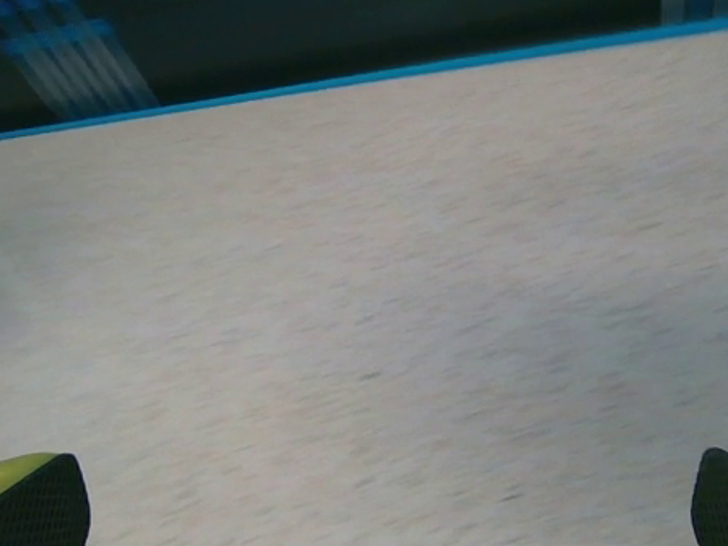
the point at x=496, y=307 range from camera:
36.3cm
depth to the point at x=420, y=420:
33.6cm
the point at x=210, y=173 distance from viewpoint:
54.0cm
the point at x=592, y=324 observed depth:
33.7cm
